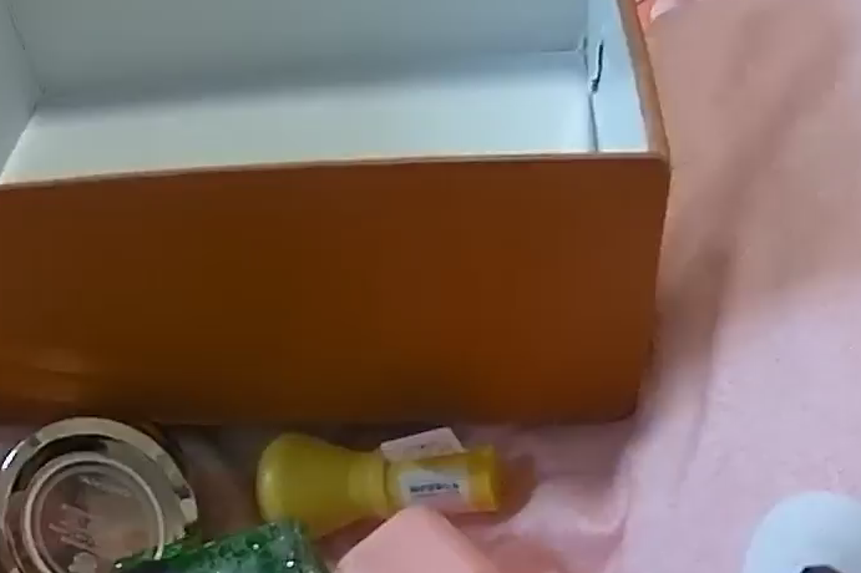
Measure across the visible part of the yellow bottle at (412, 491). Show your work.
Actual size ≈ 8.2 cm
Opposite edges: (256, 481), (500, 497)
Apparent size = √((500 - 256)² + (497 - 481)²) = 245 px
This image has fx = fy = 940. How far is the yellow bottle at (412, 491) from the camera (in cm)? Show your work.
Depth = focal length · actual size / apparent size = 940 · 8.2 / 245 = 31.5 cm
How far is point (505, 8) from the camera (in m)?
0.42
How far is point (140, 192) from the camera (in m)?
0.23
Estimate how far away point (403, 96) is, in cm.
43.0
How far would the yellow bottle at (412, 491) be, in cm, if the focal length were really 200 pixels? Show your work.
Depth = focal length · actual size / apparent size = 200 · 8.2 / 245 = 6.7 cm
